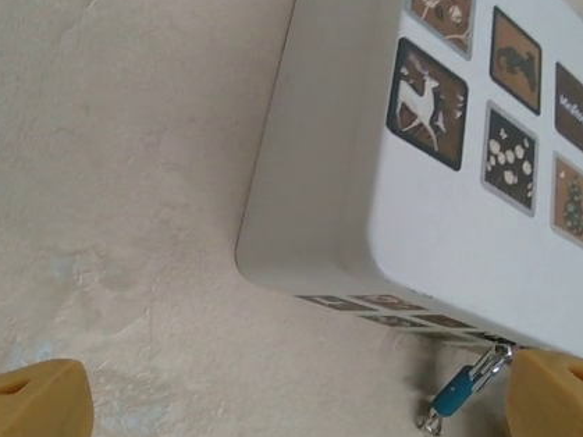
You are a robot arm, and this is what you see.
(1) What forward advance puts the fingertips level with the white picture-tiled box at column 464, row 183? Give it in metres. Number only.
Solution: 0.110
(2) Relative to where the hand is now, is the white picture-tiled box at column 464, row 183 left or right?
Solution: right
